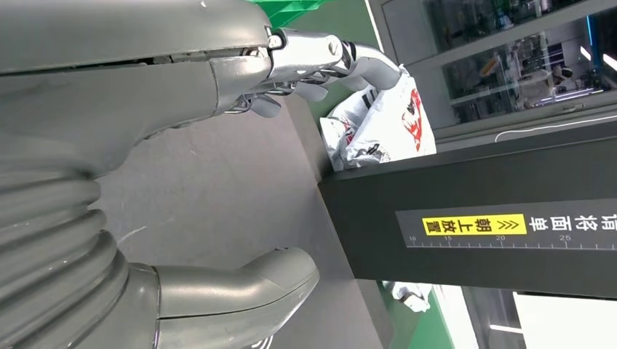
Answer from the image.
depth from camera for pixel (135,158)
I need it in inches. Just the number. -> 8.5
